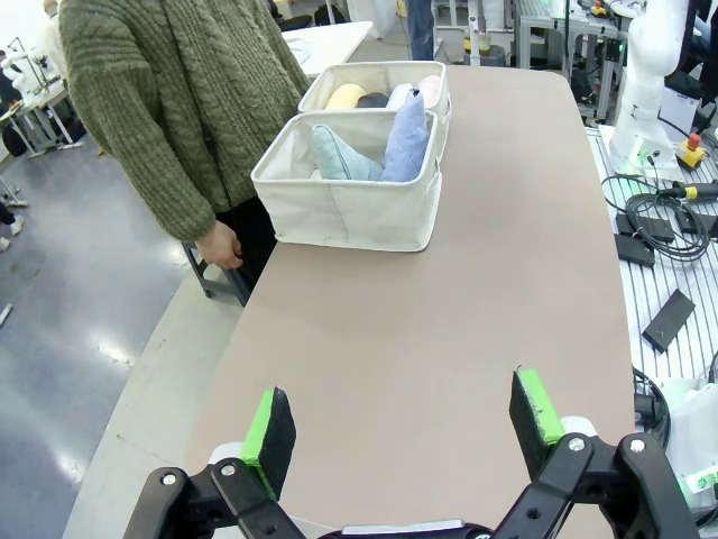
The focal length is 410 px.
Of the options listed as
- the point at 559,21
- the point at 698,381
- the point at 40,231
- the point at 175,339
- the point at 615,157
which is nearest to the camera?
the point at 698,381

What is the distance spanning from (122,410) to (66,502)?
0.541 meters

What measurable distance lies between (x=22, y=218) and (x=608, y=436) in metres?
4.264

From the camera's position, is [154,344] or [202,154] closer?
[202,154]

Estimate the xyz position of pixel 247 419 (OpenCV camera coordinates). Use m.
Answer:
(-0.151, 0.199, 0.523)

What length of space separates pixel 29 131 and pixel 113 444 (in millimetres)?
4432

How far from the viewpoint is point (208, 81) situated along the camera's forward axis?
637 mm

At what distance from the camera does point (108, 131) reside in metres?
0.521

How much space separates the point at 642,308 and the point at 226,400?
77.1 cm

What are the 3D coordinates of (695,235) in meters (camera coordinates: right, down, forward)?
(0.808, -0.095, 0.731)

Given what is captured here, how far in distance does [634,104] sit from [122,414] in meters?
2.132

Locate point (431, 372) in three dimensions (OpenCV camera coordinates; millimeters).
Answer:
(98, 130, 526)

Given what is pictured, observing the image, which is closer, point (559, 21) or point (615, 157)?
point (615, 157)

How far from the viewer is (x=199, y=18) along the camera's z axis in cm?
58.1

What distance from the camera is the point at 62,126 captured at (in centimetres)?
331.6

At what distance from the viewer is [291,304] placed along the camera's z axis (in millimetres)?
633

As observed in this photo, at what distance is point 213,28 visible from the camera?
604 mm

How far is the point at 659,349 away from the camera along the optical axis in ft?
1.965

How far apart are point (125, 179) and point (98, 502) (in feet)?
7.952

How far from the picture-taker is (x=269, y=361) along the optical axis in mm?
576

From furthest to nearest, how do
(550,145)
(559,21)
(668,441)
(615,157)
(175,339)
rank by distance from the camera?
(559,21), (175,339), (615,157), (550,145), (668,441)

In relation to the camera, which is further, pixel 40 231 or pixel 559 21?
pixel 40 231

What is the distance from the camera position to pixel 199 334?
1.719m
